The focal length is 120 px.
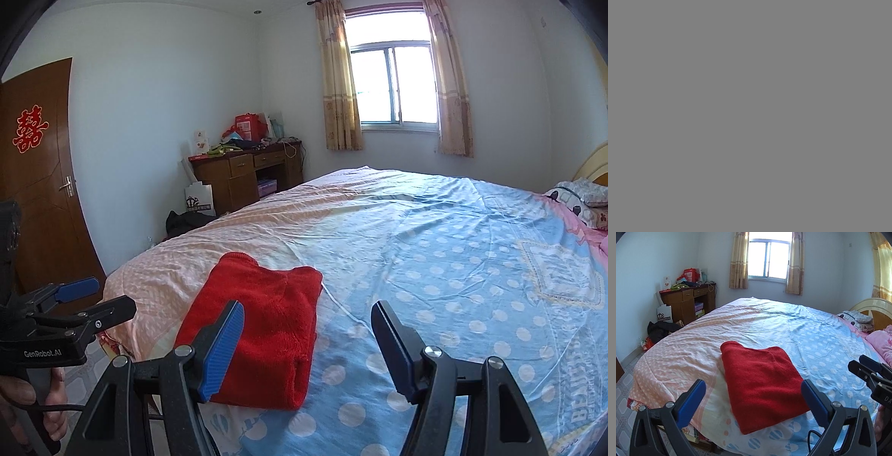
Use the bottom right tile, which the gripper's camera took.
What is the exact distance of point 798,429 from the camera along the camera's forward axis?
0.197m

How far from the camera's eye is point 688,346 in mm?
405

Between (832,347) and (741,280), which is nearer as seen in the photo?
(832,347)

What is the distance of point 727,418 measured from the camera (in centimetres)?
21.3

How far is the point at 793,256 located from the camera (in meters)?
1.671

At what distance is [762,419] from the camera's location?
18.6cm

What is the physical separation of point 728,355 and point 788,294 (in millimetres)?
2258

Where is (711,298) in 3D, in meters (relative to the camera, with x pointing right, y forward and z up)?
(-0.918, 2.249, 1.001)

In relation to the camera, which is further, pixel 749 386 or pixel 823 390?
pixel 823 390

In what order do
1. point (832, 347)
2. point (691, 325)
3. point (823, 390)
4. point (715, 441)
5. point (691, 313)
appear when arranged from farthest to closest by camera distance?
point (691, 313) → point (691, 325) → point (832, 347) → point (823, 390) → point (715, 441)

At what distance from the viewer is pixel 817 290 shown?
76.16 inches

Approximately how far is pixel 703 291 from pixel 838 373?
2.320m

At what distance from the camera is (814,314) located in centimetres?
114.5

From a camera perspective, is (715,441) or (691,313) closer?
(715,441)

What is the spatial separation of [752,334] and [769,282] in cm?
202.8

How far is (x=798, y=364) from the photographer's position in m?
0.379

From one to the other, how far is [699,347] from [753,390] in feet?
0.927

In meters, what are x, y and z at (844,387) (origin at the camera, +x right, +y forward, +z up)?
(0.309, 0.279, -0.143)

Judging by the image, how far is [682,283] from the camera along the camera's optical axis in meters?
1.387

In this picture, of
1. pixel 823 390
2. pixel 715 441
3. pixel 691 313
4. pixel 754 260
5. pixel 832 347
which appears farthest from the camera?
pixel 754 260

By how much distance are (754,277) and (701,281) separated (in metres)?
1.145

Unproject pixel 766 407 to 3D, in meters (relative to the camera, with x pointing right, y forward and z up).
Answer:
(0.024, 0.201, -0.126)

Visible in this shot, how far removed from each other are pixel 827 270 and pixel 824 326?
195.1 centimetres
